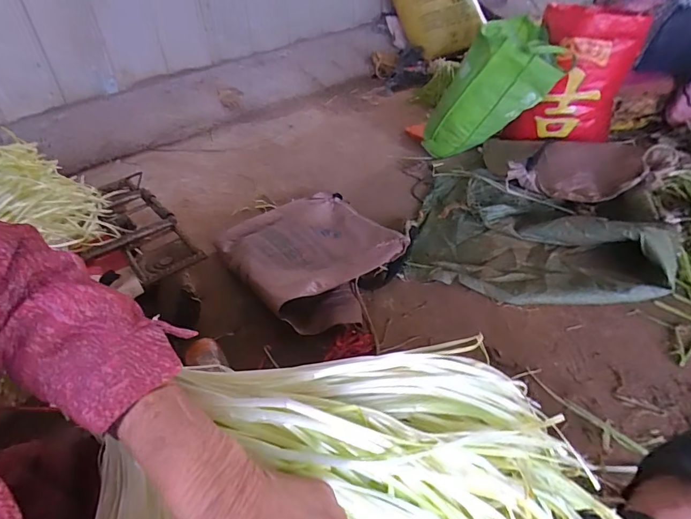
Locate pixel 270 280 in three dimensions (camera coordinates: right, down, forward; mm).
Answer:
(-145, 40, 792)

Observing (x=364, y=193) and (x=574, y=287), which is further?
(x=364, y=193)

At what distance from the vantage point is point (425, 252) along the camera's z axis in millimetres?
963

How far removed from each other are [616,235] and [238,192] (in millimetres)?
962

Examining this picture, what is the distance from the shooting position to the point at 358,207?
1.178 metres

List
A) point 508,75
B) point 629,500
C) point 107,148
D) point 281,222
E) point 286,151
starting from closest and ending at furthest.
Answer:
point 629,500, point 281,222, point 508,75, point 286,151, point 107,148

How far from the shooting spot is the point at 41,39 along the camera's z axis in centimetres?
181.5

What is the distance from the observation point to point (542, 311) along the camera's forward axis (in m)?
0.821

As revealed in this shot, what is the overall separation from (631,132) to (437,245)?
2.744ft

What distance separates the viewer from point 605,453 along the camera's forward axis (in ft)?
2.001

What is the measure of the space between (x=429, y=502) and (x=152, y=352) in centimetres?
19.8

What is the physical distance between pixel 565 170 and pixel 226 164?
101.6 centimetres

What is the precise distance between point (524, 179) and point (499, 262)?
294mm

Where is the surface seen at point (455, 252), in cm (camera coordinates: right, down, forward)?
(24.2, -1.5, 96.1)

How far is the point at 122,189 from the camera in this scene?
952 millimetres

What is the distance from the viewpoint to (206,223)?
3.814 feet

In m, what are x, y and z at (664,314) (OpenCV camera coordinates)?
(0.566, 0.099, 0.796)

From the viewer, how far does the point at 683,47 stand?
46.93 inches

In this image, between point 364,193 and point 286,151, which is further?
point 286,151

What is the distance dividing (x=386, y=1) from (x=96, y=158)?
1742 mm

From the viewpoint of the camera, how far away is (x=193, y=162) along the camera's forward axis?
4.834 feet

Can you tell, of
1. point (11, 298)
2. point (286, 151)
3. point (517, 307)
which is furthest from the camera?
point (286, 151)

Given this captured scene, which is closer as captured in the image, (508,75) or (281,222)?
(281,222)
